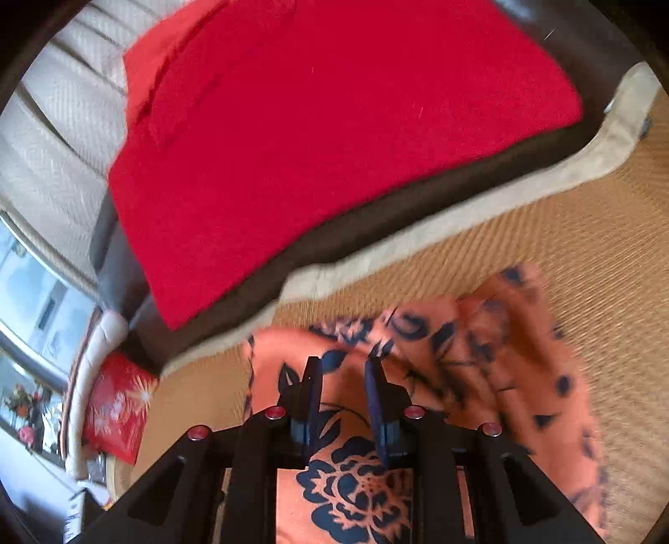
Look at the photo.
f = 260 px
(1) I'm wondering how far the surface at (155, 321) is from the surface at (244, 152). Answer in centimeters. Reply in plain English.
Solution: As the crow flies, the surface at (244, 152) to the surface at (155, 321) is 50.8 centimeters.
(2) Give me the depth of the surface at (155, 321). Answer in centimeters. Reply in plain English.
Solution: The distance from the camera to the surface at (155, 321) is 56.6 centimeters.
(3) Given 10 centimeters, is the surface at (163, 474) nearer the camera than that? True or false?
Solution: True
